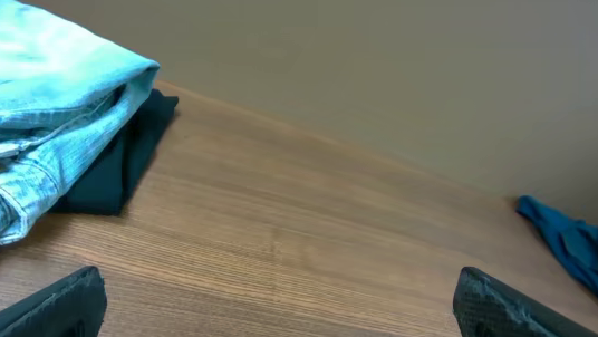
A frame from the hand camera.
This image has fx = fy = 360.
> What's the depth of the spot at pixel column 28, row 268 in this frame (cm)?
24.5 centimeters
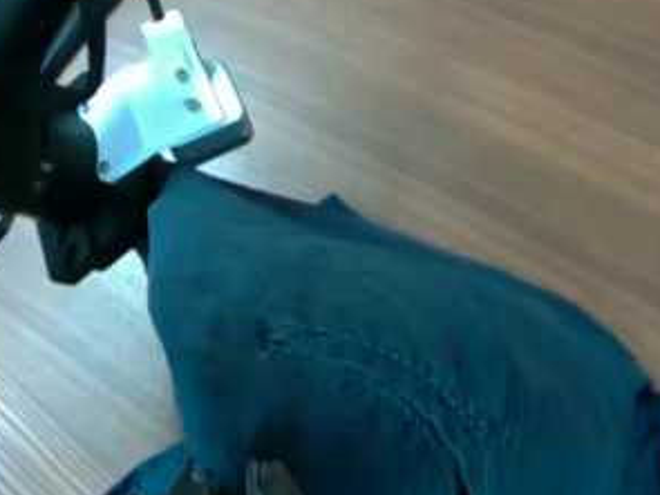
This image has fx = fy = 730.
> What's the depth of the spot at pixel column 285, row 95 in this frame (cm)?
53.0 centimeters
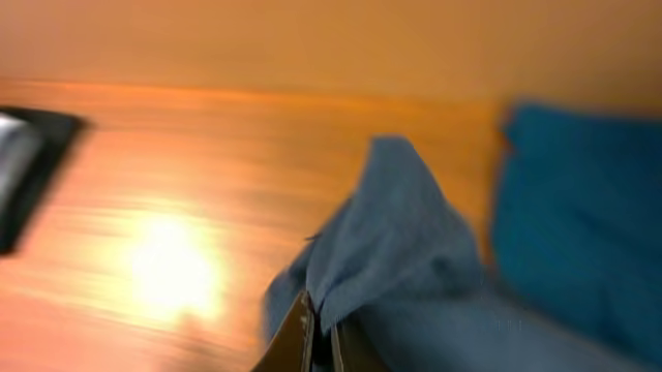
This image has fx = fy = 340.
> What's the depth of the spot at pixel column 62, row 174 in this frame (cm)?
55.0 centimeters
